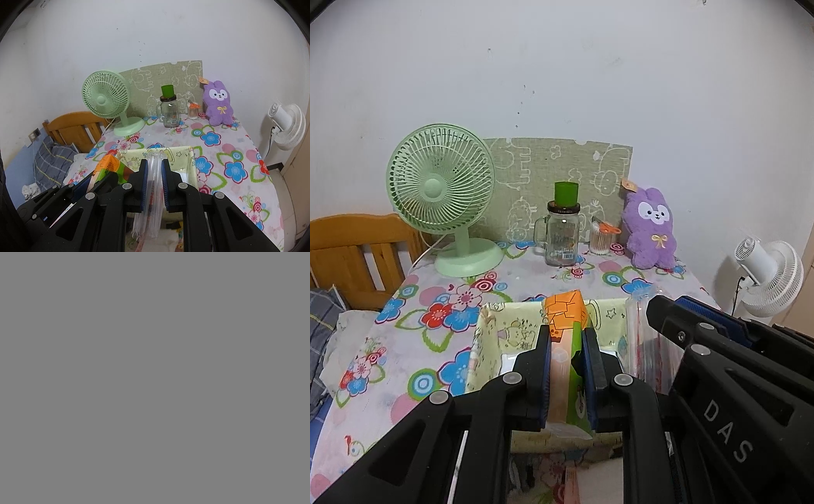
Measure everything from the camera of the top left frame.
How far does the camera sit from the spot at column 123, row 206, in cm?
The camera is 6.1 centimeters from the spot at column 123, row 206.
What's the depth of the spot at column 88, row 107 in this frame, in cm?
Somewhere near 47.6 centimeters.
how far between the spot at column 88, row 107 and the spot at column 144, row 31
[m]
About 0.460 meters, straight-line.
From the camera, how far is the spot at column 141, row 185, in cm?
Depth: 8.0 centimeters.
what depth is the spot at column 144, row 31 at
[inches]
16.8 inches from the camera.
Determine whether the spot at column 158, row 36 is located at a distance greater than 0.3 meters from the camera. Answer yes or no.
Yes.
